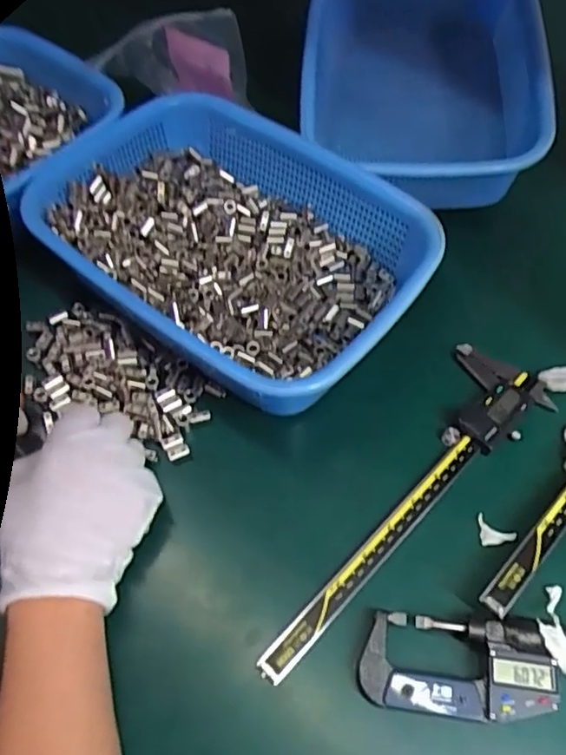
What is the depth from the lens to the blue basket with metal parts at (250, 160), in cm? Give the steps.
Edge pixels: (95, 131), (380, 341)
Physical span across the line of sight ≈ 28.2 cm
Span in pixels = sqrt((380 - 95)^2 + (341 - 131)^2) = 354 px
Focal length ≈ 600 px
Distance from the camera = focal length * physical span / span in pixels = 600 * 28.2 / 354 = 47.8 cm
